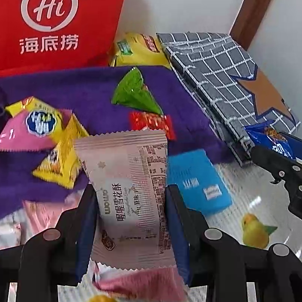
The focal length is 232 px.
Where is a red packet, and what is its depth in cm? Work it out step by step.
Pixel: (152, 123)
Opposite edges: (128, 117), (173, 129)
Apparent size = sqrt((173 - 128)^2 + (129 - 117)^2) = 47 px
Physical size ≈ 7.4 cm
Distance = focal length * physical size / apparent size = 232 * 7.4 / 47 = 36.5 cm
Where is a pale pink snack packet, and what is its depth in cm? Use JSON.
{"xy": [128, 194], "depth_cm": 11.0}
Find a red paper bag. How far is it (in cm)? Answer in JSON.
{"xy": [49, 3], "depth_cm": 27.4}
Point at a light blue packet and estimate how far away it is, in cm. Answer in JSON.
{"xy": [199, 183], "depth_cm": 25.7}
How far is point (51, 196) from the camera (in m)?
0.247
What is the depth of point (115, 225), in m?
0.110
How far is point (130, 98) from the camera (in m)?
0.378
